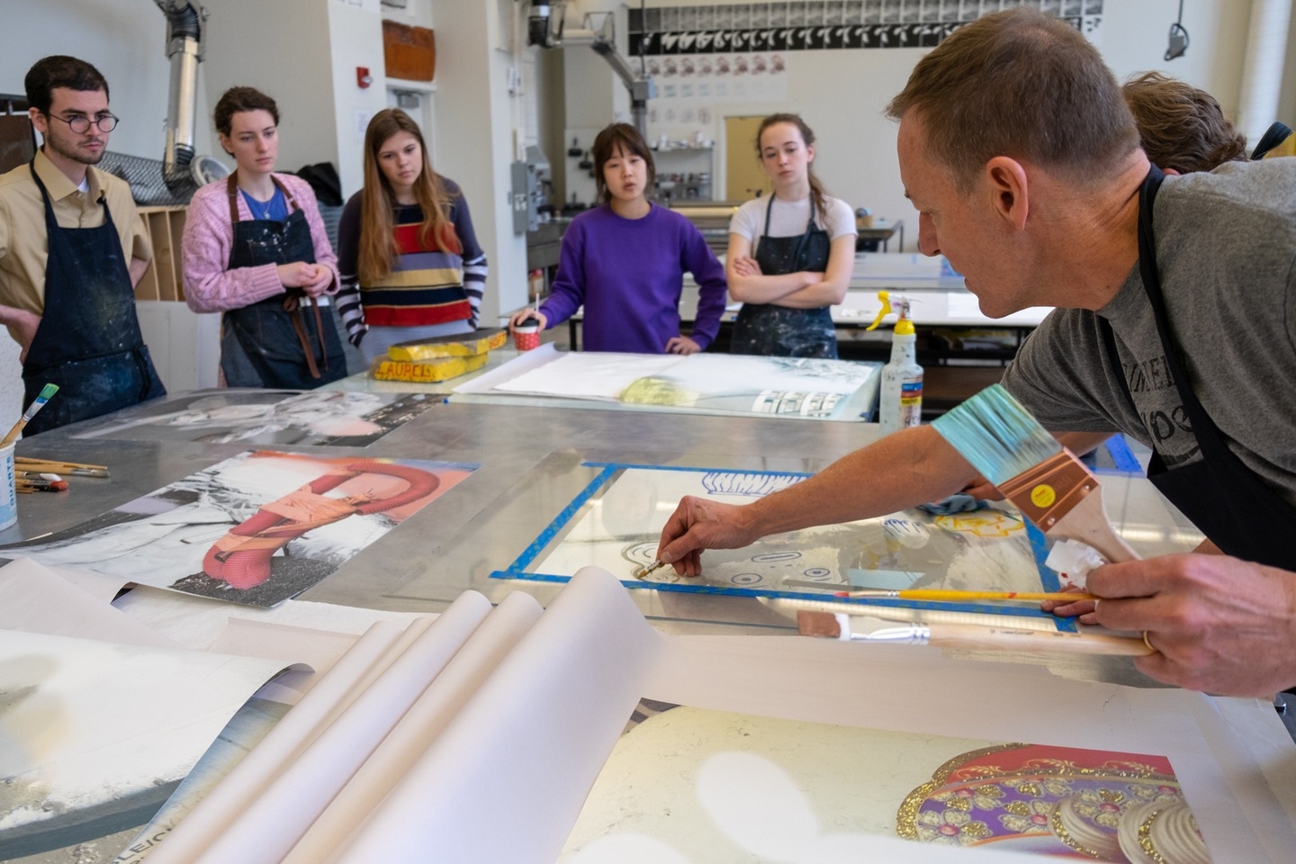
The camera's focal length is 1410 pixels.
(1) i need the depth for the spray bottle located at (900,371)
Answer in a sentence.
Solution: The z-distance from the camera to the spray bottle located at (900,371) is 9 ft.
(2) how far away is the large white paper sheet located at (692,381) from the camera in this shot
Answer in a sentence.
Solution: The photo places the large white paper sheet located at (692,381) at a depth of 10 ft.
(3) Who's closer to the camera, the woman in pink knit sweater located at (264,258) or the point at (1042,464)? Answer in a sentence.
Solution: Of the woman in pink knit sweater located at (264,258) and the point at (1042,464), the camera is closer to the point at (1042,464).
